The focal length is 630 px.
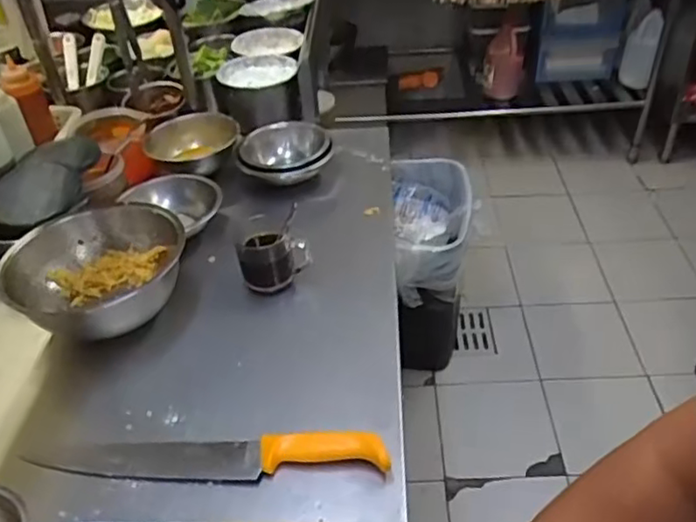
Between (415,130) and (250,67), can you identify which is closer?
(250,67)

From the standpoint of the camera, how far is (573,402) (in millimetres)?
1837

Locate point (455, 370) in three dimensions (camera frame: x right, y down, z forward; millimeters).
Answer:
(329, 331, 1888)

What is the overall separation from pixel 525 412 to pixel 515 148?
54.74 inches

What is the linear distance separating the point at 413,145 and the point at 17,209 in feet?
6.345

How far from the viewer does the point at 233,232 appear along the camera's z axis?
1.043m

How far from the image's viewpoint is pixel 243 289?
95.2 centimetres

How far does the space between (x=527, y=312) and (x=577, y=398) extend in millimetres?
359

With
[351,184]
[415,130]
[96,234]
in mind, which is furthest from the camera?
[415,130]

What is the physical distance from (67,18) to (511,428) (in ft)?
5.444

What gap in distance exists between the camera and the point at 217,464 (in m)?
0.681

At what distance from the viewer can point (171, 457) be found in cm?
69.3

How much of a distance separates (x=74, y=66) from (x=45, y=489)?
103.6 centimetres

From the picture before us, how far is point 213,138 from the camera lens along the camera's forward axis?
125.5cm

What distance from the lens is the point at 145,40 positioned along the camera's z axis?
1.519 meters

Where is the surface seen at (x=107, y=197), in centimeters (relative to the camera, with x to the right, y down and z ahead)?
(-40.0, -10.6, 106.0)

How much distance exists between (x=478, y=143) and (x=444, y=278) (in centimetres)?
125.8

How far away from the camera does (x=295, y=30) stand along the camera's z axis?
4.826 ft

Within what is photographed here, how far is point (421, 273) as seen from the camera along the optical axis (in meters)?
1.589

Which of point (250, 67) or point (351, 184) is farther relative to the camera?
point (250, 67)

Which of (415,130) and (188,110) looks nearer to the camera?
(188,110)

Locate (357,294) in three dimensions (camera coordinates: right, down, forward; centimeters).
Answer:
(1.4, 4.9, 92.7)

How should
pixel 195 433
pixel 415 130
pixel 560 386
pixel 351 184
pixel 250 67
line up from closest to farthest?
pixel 195 433, pixel 351 184, pixel 250 67, pixel 560 386, pixel 415 130
